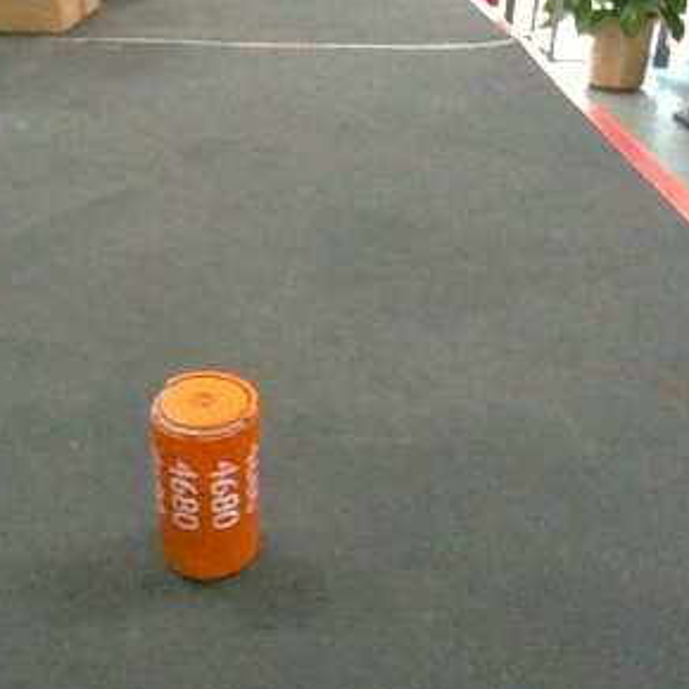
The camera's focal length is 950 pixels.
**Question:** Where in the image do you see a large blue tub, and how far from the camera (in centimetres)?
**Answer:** Large blue tub not found.

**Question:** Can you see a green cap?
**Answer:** No.

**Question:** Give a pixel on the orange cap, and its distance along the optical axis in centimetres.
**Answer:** (207, 478), 38.3 centimeters

